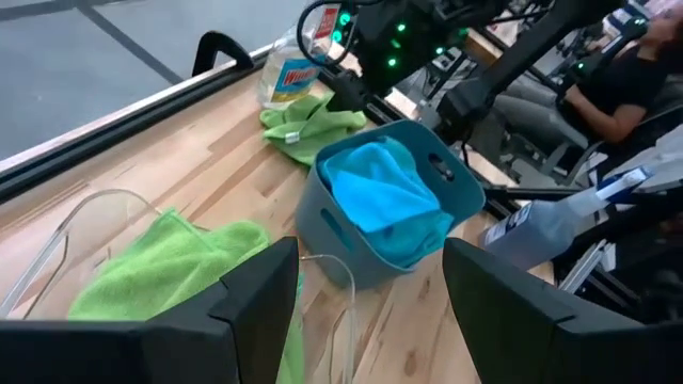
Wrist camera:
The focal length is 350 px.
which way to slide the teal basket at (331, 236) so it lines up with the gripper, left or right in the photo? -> right
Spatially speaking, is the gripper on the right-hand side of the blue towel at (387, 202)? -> no
